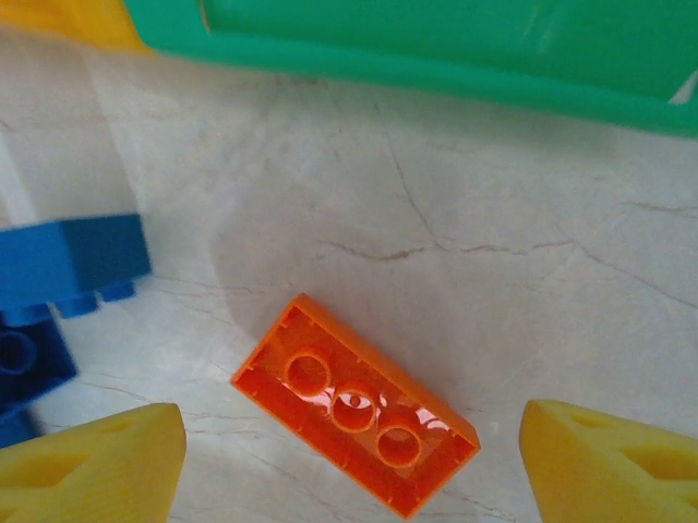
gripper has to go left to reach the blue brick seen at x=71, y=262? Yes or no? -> yes
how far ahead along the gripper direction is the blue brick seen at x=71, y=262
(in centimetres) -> 2.3 centimetres
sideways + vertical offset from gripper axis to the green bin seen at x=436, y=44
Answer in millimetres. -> 15 millimetres right / 74 millimetres up
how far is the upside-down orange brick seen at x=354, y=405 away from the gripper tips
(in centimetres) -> 2.7 centimetres
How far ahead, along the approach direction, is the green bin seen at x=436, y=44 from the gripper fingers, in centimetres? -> 1.9 centimetres
